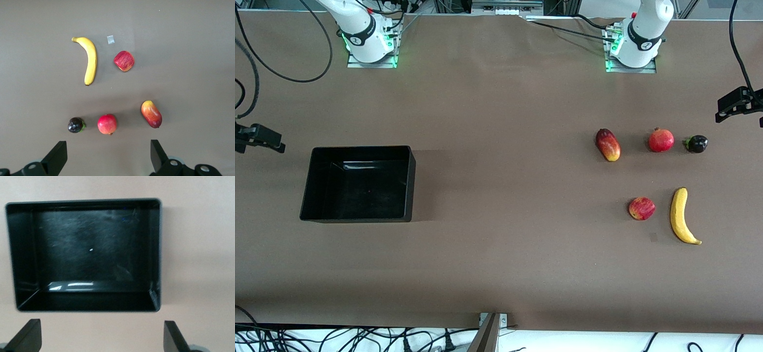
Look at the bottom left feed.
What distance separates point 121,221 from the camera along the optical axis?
0.503 metres

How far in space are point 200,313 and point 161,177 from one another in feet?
1.188

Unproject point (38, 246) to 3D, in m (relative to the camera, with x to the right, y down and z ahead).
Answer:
(-0.198, -0.045, 0.525)

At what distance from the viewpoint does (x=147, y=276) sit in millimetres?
532

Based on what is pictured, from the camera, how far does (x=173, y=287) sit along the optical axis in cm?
54.1

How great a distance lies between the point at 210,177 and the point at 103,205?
260 mm

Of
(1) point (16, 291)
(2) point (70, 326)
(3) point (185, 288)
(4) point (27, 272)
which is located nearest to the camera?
(1) point (16, 291)

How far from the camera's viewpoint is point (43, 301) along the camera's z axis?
0.506 metres

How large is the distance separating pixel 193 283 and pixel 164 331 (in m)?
0.421

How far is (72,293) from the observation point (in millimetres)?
537

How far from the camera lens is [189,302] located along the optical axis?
548 mm

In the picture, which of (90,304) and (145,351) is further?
(145,351)

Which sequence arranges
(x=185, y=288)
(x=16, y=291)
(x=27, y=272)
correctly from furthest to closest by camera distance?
(x=185, y=288) → (x=27, y=272) → (x=16, y=291)

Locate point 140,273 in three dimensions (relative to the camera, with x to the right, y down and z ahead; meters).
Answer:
(0.059, 0.024, 0.531)

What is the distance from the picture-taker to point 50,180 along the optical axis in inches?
19.53

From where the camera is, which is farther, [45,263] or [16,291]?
[45,263]

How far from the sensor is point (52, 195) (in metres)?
0.504

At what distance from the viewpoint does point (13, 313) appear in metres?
0.581

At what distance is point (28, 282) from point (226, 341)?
53.7 cm

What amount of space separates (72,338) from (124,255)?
278mm

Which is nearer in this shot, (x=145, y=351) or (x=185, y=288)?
(x=185, y=288)

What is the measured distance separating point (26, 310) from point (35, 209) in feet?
0.785

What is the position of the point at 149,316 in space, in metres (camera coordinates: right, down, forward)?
(0.084, 0.139, 0.563)
